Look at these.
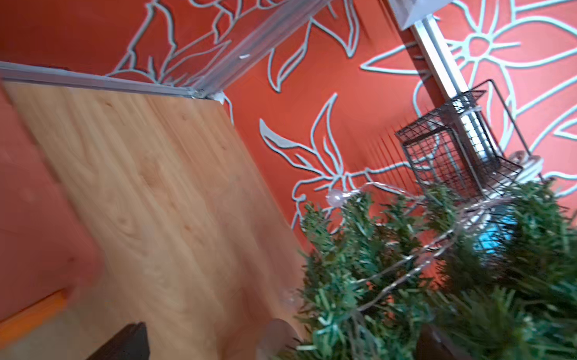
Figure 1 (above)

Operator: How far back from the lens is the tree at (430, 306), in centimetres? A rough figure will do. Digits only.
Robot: 18
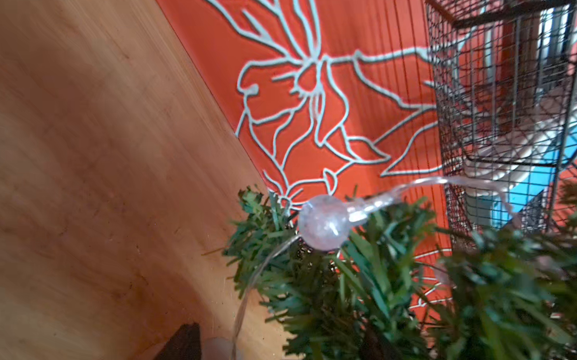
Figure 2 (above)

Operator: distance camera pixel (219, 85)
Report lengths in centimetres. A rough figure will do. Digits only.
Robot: 35
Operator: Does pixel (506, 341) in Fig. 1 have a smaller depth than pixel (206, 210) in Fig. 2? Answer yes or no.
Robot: yes
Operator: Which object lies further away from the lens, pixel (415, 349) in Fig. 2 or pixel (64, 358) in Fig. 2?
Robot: pixel (64, 358) in Fig. 2
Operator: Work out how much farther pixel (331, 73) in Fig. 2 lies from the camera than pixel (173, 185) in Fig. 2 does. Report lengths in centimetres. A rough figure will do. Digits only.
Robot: 8
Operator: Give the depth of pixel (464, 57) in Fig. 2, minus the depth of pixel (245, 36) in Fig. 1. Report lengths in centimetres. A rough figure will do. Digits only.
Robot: -15
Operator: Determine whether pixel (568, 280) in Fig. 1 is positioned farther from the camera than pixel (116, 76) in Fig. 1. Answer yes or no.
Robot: no
